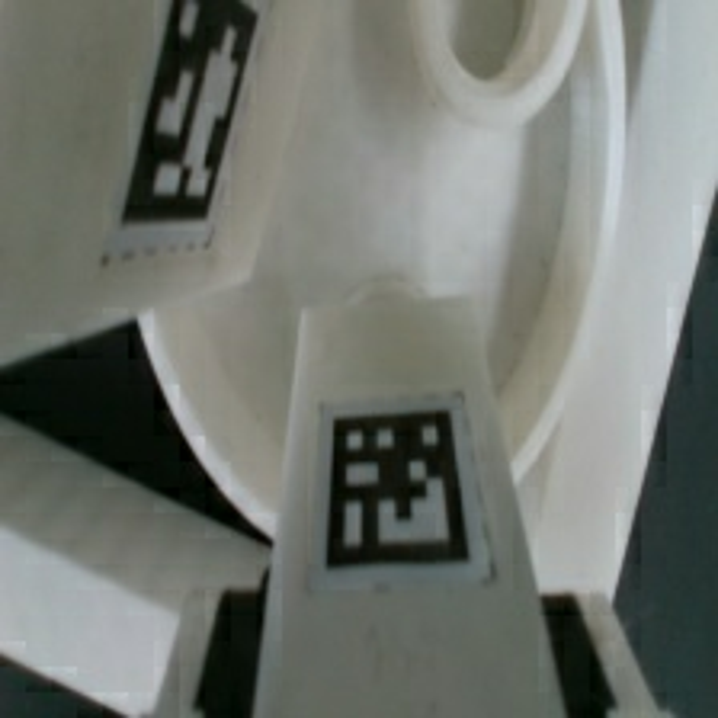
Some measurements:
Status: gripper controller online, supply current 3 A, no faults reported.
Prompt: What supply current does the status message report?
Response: 3 A

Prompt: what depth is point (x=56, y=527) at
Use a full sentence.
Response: The camera sees point (x=56, y=527) at a depth of 13.1 centimetres.

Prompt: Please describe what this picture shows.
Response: The picture shows a close view of white blocky parts, two of them bearing black-and-white square-patterned markers, around a rounded white piece with a raised rim, against a dark background.

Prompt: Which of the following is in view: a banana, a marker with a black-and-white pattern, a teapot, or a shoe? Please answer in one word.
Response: Marker

